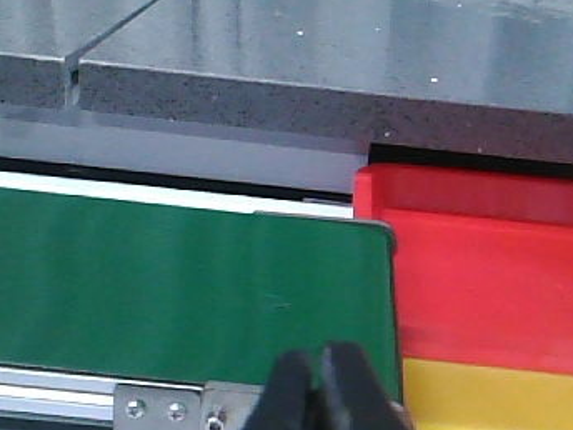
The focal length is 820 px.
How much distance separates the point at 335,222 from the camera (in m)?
0.44

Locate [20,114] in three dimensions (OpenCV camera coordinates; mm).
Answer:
(-199, -76, 622)

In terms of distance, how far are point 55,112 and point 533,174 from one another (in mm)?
360

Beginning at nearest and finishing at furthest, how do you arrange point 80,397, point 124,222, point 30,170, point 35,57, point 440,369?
point 80,397 → point 440,369 → point 124,222 → point 35,57 → point 30,170

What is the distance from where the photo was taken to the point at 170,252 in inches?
15.86

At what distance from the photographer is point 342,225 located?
17.34 inches

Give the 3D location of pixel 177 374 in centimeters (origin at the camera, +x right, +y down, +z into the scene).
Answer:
(-4.2, 6.1, 31.9)

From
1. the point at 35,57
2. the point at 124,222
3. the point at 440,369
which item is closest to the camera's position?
the point at 440,369

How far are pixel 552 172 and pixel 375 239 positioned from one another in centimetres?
23.8

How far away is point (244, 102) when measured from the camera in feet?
1.93

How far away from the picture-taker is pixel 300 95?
58.3cm

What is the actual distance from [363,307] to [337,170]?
26.4 cm

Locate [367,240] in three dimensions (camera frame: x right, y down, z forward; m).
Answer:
(0.042, 0.013, 0.427)

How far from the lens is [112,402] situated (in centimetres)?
31.6

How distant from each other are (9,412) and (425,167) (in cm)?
37.0

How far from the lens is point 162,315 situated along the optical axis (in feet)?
1.16

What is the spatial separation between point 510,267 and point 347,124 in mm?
152

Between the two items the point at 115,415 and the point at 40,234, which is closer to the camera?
the point at 115,415

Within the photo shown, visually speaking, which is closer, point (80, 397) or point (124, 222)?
point (80, 397)

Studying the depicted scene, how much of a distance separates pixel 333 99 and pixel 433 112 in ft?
0.23

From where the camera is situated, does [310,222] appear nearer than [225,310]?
No

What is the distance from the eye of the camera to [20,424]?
1.246 ft

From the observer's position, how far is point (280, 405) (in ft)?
0.31
